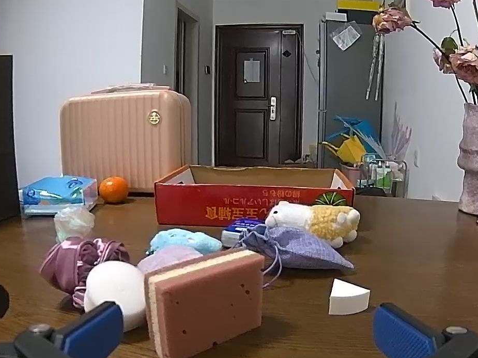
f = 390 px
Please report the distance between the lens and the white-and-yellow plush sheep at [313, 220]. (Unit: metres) 0.517 m
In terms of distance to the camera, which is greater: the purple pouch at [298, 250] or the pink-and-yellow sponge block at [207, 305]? the purple pouch
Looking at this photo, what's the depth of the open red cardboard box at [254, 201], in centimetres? 61.8 cm
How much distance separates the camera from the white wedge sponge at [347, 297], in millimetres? 357 mm
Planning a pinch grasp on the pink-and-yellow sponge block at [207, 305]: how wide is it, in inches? 4.0 in
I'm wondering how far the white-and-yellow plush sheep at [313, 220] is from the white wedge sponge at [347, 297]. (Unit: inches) 6.9 in
